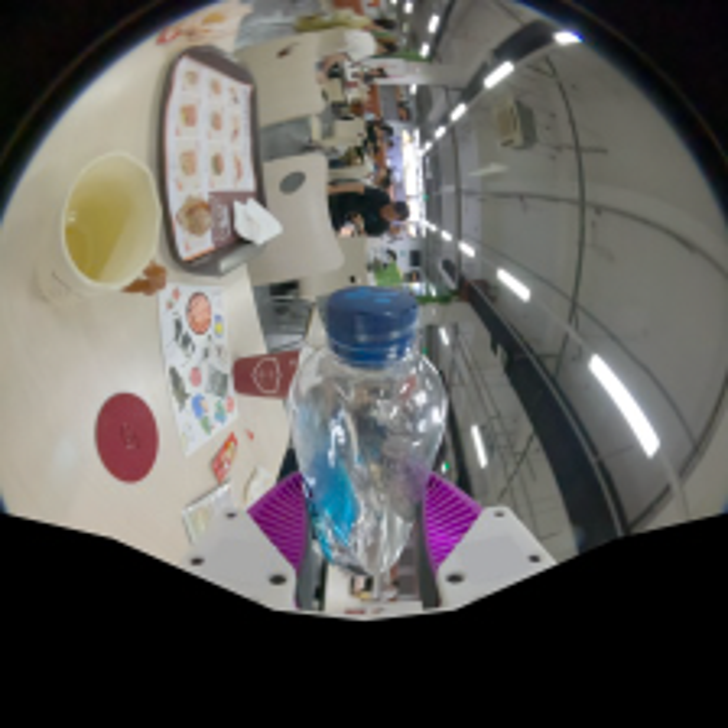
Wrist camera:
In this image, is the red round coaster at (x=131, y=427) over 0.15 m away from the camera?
Yep
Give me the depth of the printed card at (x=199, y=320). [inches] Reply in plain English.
The printed card at (x=199, y=320) sits 13.1 in from the camera.
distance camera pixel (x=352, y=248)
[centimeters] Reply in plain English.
Relative to the camera, pixel (x=352, y=248) sits at a depth of 164.2 cm.
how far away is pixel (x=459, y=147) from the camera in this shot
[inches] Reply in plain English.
The estimated depth of pixel (x=459, y=147) from the camera is 197.5 in.
